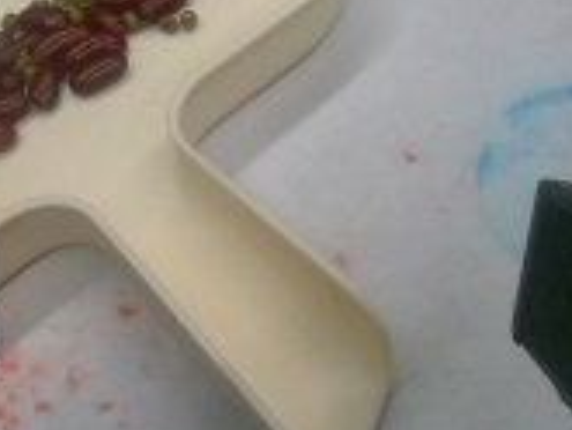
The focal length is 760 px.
Between the spot at (209, 199) and the spot at (57, 29), the one more in the foreground is the spot at (209, 199).
Between the spot at (143, 351) and the spot at (161, 185), the one more in the foreground is the spot at (143, 351).
The distance from the spot at (240, 64) to the spot at (209, 199) is 3.2cm.
